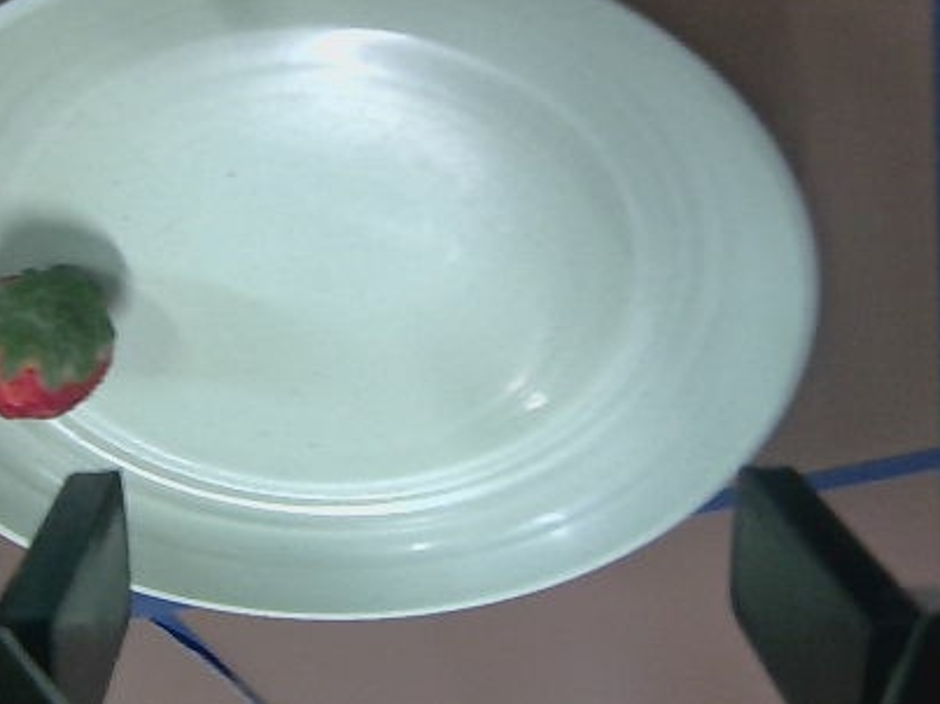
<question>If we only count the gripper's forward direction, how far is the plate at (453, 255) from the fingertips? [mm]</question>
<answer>74 millimetres</answer>
